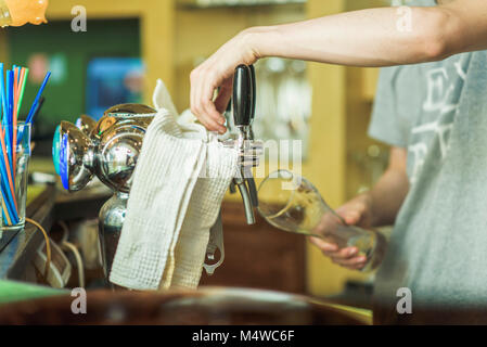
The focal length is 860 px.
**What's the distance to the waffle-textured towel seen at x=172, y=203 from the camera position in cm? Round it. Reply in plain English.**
The waffle-textured towel seen at x=172, y=203 is at a depth of 125 centimeters.

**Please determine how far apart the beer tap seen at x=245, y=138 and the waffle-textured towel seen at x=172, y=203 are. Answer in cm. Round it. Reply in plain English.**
A straight line from the beer tap seen at x=245, y=138 to the waffle-textured towel seen at x=172, y=203 would be 16 centimeters long.

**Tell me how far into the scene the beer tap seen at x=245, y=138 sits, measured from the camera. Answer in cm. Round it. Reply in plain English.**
In this image, the depth of the beer tap seen at x=245, y=138 is roughly 131 centimeters.

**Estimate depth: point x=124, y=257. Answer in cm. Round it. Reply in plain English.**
The depth of point x=124, y=257 is 126 centimeters.

